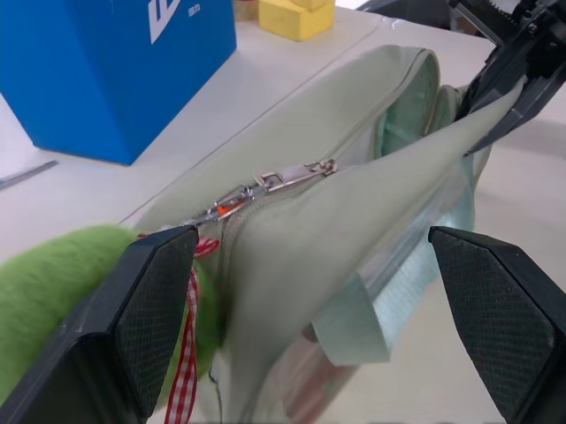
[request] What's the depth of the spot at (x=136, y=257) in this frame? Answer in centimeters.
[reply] roughly 7.2 cm
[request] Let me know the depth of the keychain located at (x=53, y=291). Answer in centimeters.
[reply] roughly 7.5 cm
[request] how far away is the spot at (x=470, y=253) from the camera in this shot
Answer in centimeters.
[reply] roughly 8.4 cm
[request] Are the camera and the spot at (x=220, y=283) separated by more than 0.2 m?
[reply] no
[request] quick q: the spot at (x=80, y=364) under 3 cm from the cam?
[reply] no
